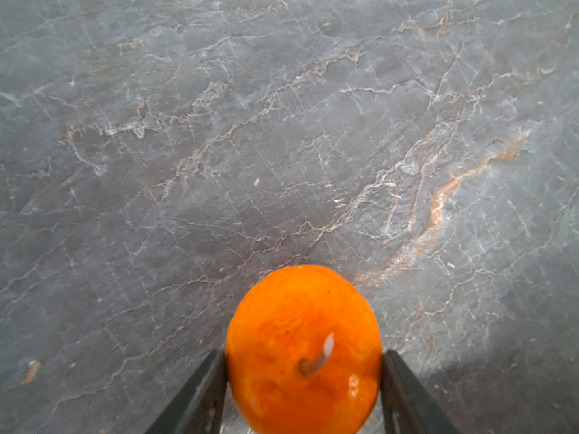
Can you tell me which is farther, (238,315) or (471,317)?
(471,317)

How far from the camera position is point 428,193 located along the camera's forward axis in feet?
0.479

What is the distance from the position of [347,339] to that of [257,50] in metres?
0.148

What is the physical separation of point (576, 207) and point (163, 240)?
0.236m

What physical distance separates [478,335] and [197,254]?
14.9 centimetres

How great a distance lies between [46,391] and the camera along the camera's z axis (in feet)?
0.377

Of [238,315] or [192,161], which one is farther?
[192,161]

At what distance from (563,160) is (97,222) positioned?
26.6 centimetres

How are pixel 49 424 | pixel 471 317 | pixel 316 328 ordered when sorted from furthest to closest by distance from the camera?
pixel 471 317
pixel 49 424
pixel 316 328

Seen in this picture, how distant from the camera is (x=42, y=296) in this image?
0.397 feet

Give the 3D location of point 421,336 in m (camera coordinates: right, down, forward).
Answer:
(0.067, 0.057, 0.131)

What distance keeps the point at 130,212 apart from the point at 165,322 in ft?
0.168

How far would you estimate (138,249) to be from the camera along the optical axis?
128mm

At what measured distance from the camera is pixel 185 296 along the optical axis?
12.6 cm

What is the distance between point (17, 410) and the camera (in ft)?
0.370

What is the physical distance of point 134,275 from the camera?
0.126 metres

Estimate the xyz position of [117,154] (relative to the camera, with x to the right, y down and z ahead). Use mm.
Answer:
(-85, -29, 135)

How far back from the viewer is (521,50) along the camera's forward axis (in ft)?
0.560

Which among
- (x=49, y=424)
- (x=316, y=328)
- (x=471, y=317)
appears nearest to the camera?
(x=316, y=328)

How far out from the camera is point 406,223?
142 millimetres

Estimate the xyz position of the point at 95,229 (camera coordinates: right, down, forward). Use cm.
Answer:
(-9.1, 0.5, 12.8)

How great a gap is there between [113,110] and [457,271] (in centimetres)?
19.7
